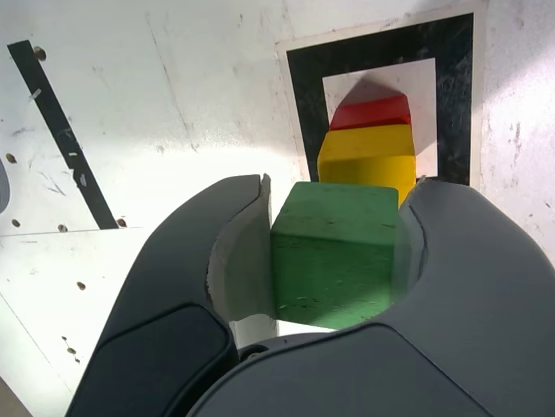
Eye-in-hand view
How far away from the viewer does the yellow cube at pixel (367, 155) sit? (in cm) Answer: 16.7 cm.
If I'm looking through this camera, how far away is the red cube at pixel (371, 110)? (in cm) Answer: 21.3 cm.
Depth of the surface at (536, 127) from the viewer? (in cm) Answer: 21.6 cm.
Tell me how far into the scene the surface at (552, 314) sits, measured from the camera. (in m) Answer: 0.062 m.
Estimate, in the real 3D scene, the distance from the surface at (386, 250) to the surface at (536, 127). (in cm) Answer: 16.7 cm.
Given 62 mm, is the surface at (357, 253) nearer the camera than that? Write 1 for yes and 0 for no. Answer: 0
